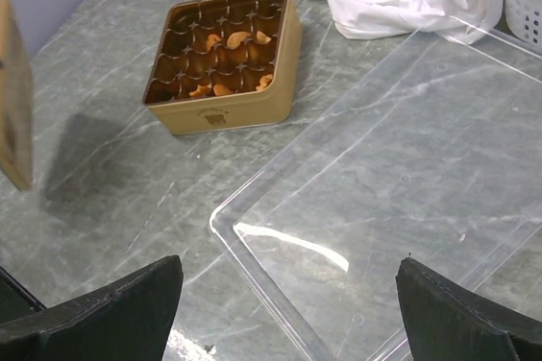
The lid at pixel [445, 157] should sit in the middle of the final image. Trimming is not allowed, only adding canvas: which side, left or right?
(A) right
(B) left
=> A
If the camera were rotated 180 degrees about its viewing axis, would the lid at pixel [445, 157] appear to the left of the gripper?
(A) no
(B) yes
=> B
